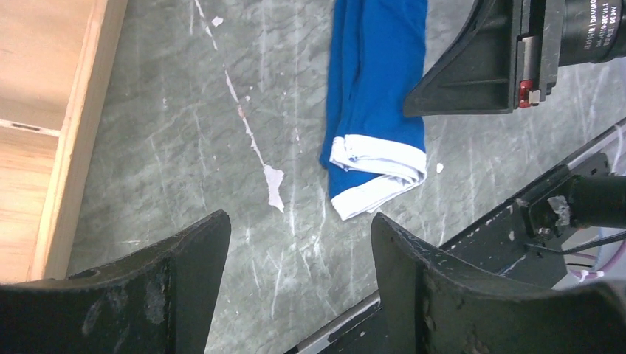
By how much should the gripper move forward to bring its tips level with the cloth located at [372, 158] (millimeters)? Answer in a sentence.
The axial distance from the jaws to the cloth located at [372, 158] is 95 millimeters.
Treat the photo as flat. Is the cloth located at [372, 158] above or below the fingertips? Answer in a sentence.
In the photo, the cloth located at [372, 158] is above the fingertips.
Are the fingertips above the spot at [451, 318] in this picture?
Yes.
